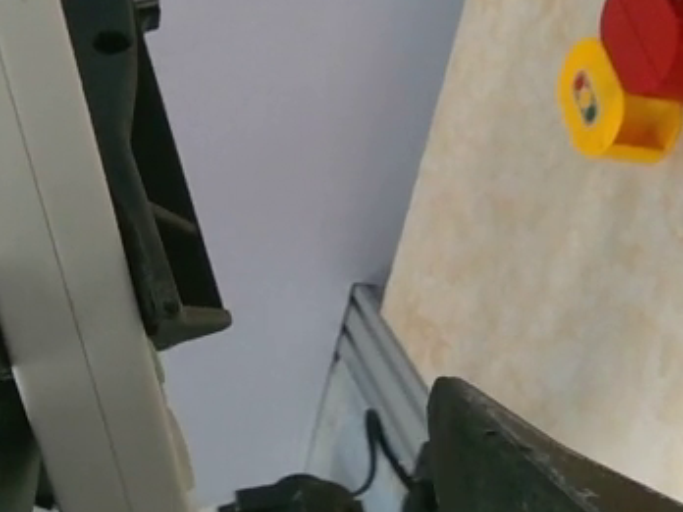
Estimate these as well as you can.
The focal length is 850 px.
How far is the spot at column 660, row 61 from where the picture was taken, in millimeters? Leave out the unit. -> 367
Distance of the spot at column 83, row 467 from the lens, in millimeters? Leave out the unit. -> 118
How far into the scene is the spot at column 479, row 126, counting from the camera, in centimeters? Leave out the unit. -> 57.9
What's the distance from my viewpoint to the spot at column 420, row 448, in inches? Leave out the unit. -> 22.8
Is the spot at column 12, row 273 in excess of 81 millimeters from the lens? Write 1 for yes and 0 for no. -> 1
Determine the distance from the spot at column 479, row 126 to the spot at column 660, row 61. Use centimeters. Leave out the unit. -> 21.6
